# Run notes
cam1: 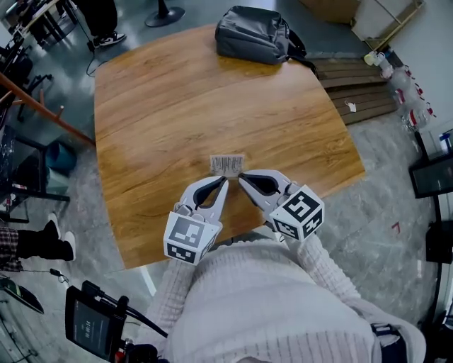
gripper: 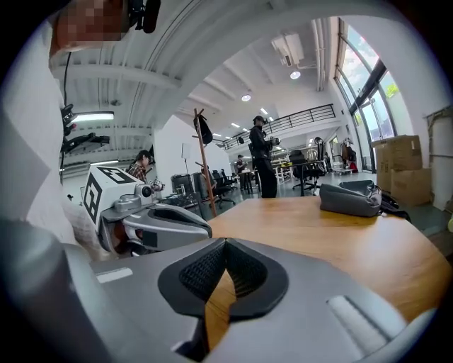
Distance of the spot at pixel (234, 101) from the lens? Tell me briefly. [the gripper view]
Approximately 15.0 ft.
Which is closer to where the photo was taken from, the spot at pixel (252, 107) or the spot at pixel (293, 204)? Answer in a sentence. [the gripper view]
The spot at pixel (293, 204) is closer to the camera.
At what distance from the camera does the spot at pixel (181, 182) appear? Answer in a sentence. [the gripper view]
It's roughly 9.3 ft from the lens.
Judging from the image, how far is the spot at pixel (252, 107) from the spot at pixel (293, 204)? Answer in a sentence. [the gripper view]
The distance is about 19.6 ft.
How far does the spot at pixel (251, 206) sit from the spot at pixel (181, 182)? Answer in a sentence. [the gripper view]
It comes to 8.2 ft.
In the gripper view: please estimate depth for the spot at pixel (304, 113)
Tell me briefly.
Roughly 13.5 ft from the viewpoint.
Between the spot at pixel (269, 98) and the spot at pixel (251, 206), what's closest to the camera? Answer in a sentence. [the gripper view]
Pretty sure it's the spot at pixel (251, 206).
